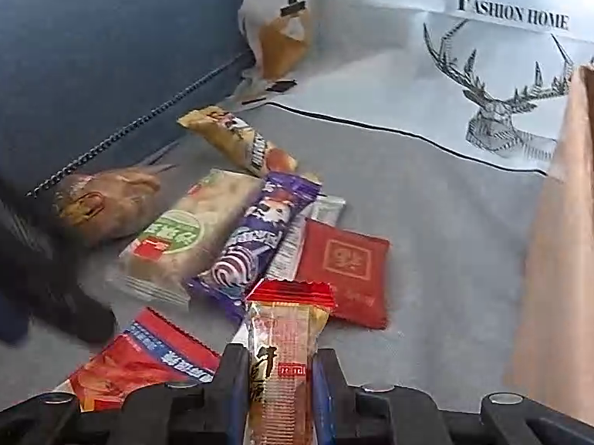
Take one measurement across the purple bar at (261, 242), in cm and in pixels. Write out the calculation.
True span ~ 3.0 cm
Opposite edges: (236, 226), (277, 252)
Span in the image = sqrt((277 - 236)**2 + (252 - 226)**2) = 49 px
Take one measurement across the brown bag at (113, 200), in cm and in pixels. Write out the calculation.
True span ~ 4.6 cm
Opposite edges: (109, 170), (118, 239)
Span in the image = sqrt((118 - 109)**2 + (239 - 170)**2) = 70 px
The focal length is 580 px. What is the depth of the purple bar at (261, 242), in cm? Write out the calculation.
Depth = focal length * true span / span in the image = 580 * 3.0 / 49 = 35.5 cm
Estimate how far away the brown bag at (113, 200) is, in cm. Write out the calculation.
Depth = focal length * true span / span in the image = 580 * 4.6 / 70 = 38.1 cm
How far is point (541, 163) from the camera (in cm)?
46.5
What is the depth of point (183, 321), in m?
0.320
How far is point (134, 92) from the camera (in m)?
0.449
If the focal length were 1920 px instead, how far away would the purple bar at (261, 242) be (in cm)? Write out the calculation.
Depth = focal length * true span / span in the image = 1920 * 3.0 / 49 = 117.6 cm
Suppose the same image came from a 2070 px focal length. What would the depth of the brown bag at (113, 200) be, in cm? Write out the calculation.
Depth = focal length * true span / span in the image = 2070 * 4.6 / 70 = 136.0 cm
